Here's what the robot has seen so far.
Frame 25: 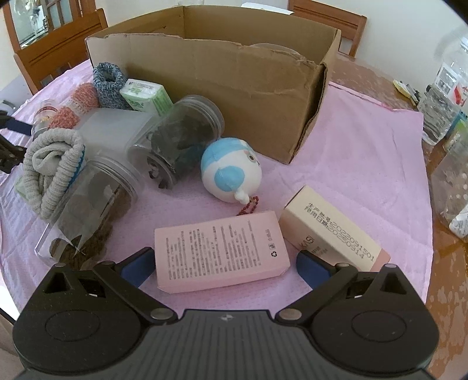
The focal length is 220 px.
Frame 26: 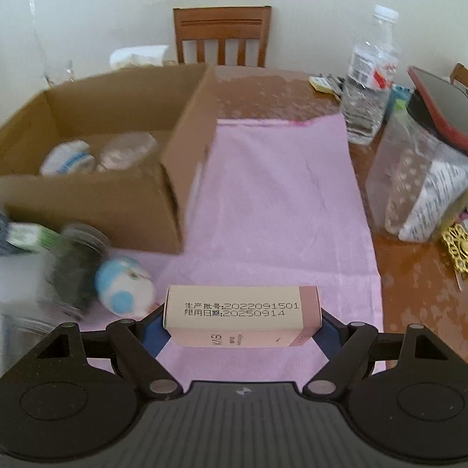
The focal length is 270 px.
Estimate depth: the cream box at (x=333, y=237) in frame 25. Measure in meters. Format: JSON {"estimate_m": 0.117}
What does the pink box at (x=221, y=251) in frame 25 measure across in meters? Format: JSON {"estimate_m": 0.042}
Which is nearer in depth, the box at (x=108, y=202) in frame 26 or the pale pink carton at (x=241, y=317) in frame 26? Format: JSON {"estimate": "pale pink carton"}
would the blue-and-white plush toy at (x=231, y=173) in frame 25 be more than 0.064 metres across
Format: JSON {"estimate": false}
